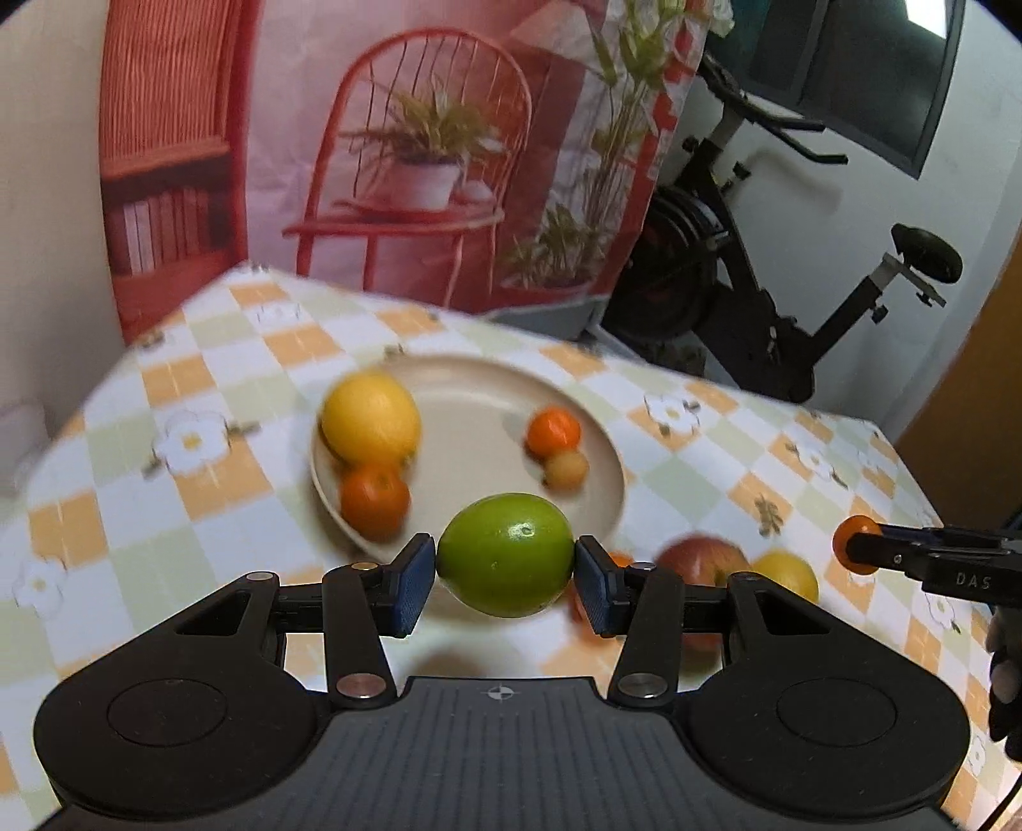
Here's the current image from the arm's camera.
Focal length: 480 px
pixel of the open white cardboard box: No open white cardboard box visible
red chair pixel: (392, 228)
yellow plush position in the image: Yellow plush not visible
beige plate (x, y): (476, 442)
pixel of the lemon: (371, 419)
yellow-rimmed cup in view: NO
